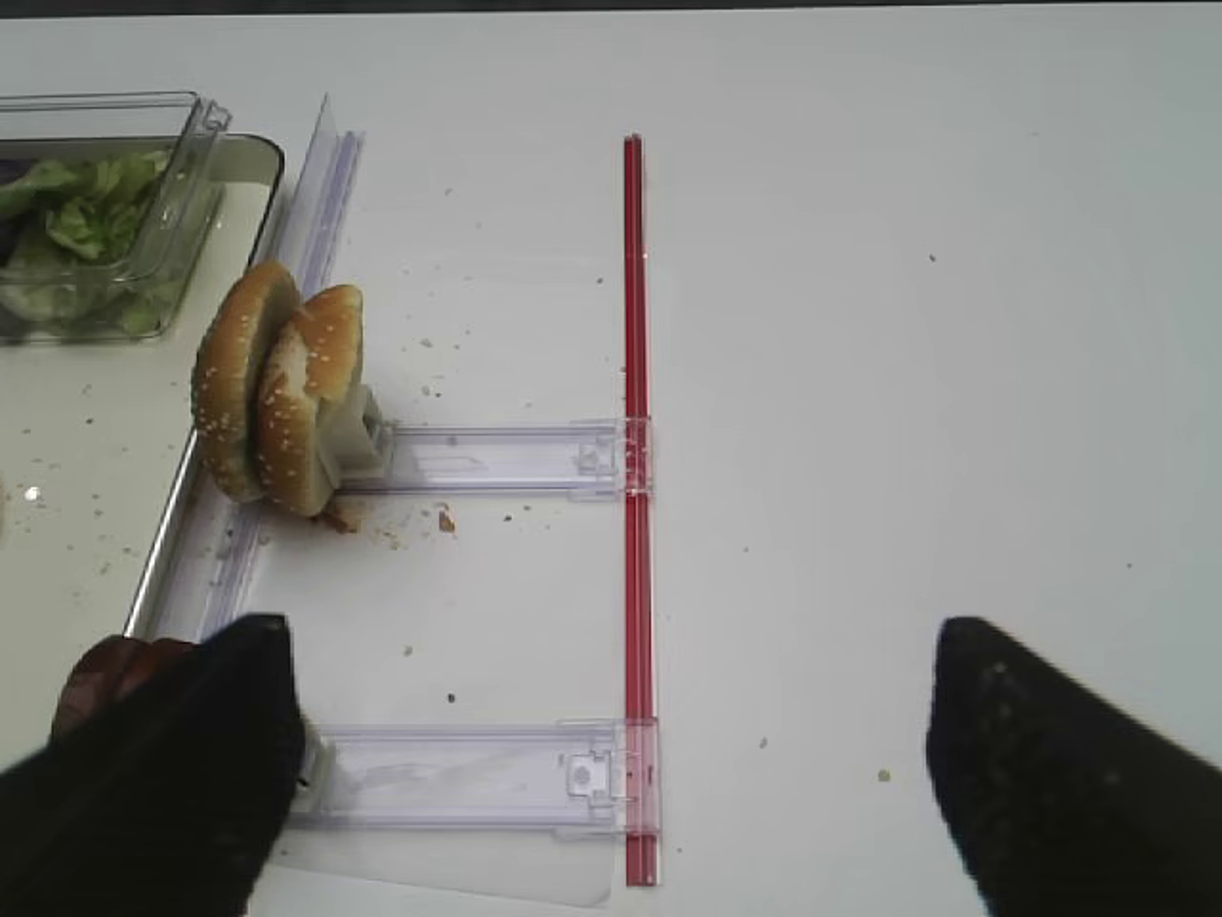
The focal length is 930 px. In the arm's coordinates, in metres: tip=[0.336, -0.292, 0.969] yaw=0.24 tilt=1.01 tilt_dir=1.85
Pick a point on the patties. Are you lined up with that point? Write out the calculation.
Patties: at (113, 679)
Going straight down, the gripper lands: below the picture
Error right in the picture: about -0.157 m
Error up in the picture: about 0.061 m
Picture right, in the arm's axes = (cos(yaw), sin(yaw)) = (cos(0.24), sin(0.24)) = (0.971, 0.238)
Picture up, in the arm's axes = (-sin(yaw), cos(yaw)) = (-0.238, 0.971)
Move = error right * picture right + error up * picture up = -0.157 * (0.971, 0.238) + 0.061 * (-0.238, 0.971) = (-0.167, 0.022) m
Goal = tip + move = (0.336, -0.292) + (-0.167, 0.022) = (0.169, -0.270) m
Length of the move = sqrt((-0.167)^2 + 0.022^2) = 0.168 m
Lined up (within 0.02 m)? 0.168 >= 0.02, so no
